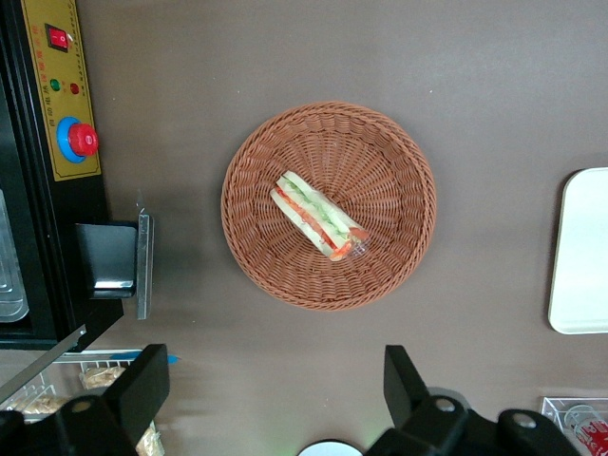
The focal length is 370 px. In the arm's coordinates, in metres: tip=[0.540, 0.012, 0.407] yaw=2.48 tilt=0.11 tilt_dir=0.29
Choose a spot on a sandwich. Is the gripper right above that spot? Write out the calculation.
Sandwich: pixel (318, 217)
Where the gripper would land: (311, 210)
Error right in the image: about 0.009 m
Error up in the image: about -0.007 m
Image right, in the arm's axes = (cos(yaw), sin(yaw)) = (cos(2.48), sin(2.48)) = (-0.789, 0.614)
Image up, in the arm's axes = (-sin(yaw), cos(yaw)) = (-0.614, -0.789)
Move = error right * image right + error up * image up = 0.009 * (-0.789, 0.614) + (-0.007) * (-0.614, -0.789) = (-0.003, 0.011) m
Goal = tip + move = (0.540, 0.012) + (-0.003, 0.011) = (0.537, 0.023) m
Length of the move = sqrt((-0.003)^2 + 0.011^2) = 0.011 m
Lined up (within 0.02 m)? 0.011 < 0.02, so yes
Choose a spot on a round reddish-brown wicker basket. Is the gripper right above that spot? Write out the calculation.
Round reddish-brown wicker basket: pixel (380, 142)
Where the gripper would land: (311, 210)
Error right in the image: about 0.091 m
Error up in the image: about 0.081 m
Image right, in the arm's axes = (cos(yaw), sin(yaw)) = (cos(2.48), sin(2.48)) = (-0.789, 0.614)
Image up, in the arm's axes = (-sin(yaw), cos(yaw)) = (-0.614, -0.789)
Move = error right * image right + error up * image up = 0.091 * (-0.789, 0.614) + 0.081 * (-0.614, -0.789) = (-0.122, -0.008) m
Goal = tip + move = (0.540, 0.012) + (-0.122, -0.008) = (0.418, 0.004) m
Length of the move = sqrt((-0.122)^2 + (-0.008)^2) = 0.122 m
Lined up (within 0.02 m)? 0.122 >= 0.02, so no
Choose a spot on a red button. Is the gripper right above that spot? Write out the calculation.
Red button: pixel (81, 140)
Where the gripper would land: (311, 210)
Error right in the image: about -0.291 m
Error up in the image: about 0.091 m
Image right, in the arm's axes = (cos(yaw), sin(yaw)) = (cos(2.48), sin(2.48)) = (-0.789, 0.614)
Image up, in the arm's axes = (-sin(yaw), cos(yaw)) = (-0.614, -0.789)
Move = error right * image right + error up * image up = -0.291 * (-0.789, 0.614) + 0.091 * (-0.614, -0.789) = (0.174, -0.250) m
Goal = tip + move = (0.540, 0.012) + (0.174, -0.250) = (0.714, -0.238) m
Length of the move = sqrt(0.174^2 + (-0.250)^2) = 0.305 m
Lined up (within 0.02 m)? 0.305 >= 0.02, so no
